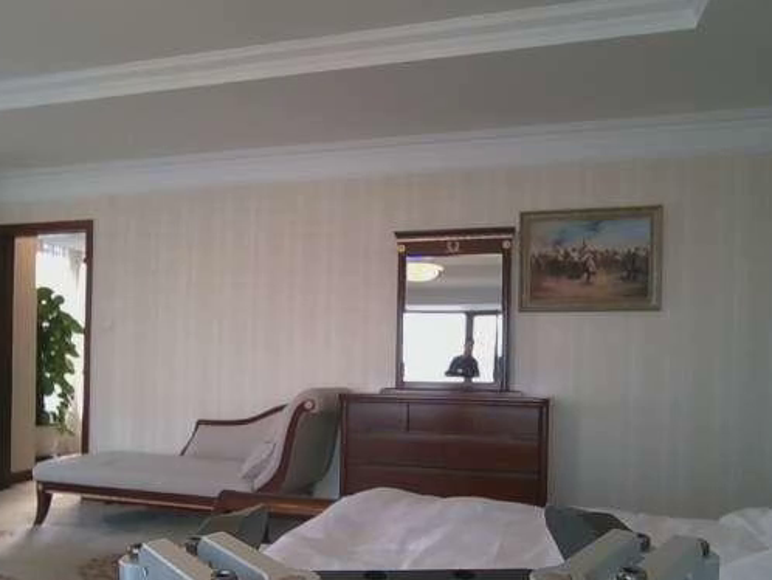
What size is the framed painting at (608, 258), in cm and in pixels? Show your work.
True span ≈ 75.7 cm
Edges: (521, 258), (659, 258)
Apparent span = 659 - 521 = 138 px
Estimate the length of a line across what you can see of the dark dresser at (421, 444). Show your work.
True span ≈ 111.4 cm
Edges: (341, 441), (547, 449)
Apparent span = sqrt((547 - 341)^2 + (449 - 441)^2) = 206 px
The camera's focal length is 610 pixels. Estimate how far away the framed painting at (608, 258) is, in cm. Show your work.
Distance from the camera = focal length * true span / apparent span = 610 * 75.7 / 138 = 334.6 cm
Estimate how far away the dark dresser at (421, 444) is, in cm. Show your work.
Distance from the camera = focal length * true span / apparent span = 610 * 111.4 / 206 = 329.9 cm
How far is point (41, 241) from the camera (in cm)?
472.5
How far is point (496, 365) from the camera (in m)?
3.62
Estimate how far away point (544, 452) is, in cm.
314.6
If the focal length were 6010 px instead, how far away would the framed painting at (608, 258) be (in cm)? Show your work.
Distance from the camera = focal length * true span / apparent span = 6010 * 75.7 / 138 = 3296.8 cm
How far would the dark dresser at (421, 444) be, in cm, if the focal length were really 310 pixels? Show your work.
Distance from the camera = focal length * true span / apparent span = 310 * 111.4 / 206 = 167.6 cm
